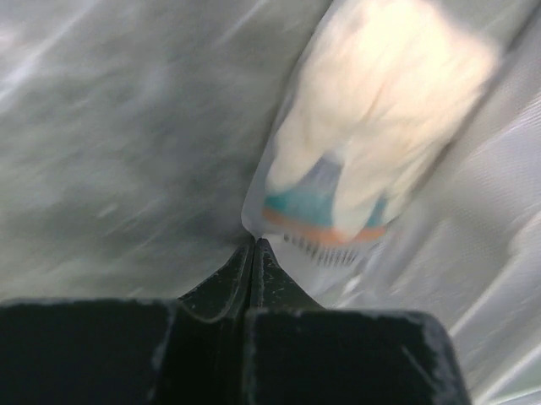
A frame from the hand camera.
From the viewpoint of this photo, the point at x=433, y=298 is 6 inches away.
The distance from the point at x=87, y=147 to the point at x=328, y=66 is 3 inches.
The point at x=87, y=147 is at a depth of 4 inches.
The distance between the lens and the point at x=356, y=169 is 5 inches.
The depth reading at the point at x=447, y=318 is 6 inches.
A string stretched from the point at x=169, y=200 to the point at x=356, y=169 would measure 3 inches.
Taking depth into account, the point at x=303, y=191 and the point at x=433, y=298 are 3 inches apart.
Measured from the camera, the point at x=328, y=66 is 4 inches away.
